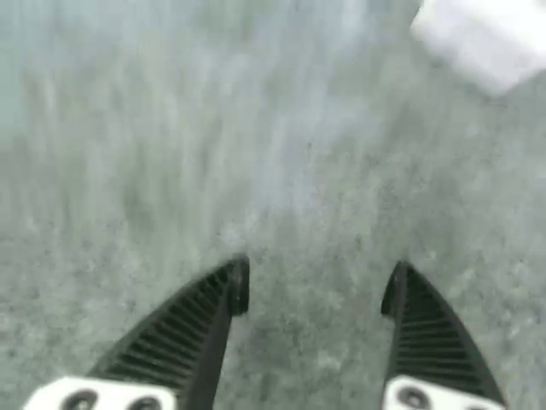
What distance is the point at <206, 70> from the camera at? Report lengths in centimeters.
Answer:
Approximately 13.6 centimetres.
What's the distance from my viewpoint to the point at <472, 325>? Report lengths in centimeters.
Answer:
Around 15.2 centimetres.
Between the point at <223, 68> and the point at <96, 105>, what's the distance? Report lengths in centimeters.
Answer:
Estimated: 4.4 centimetres.
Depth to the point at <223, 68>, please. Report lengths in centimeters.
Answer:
About 13.7 centimetres.
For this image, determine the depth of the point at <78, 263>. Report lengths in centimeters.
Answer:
About 12.3 centimetres from the camera.
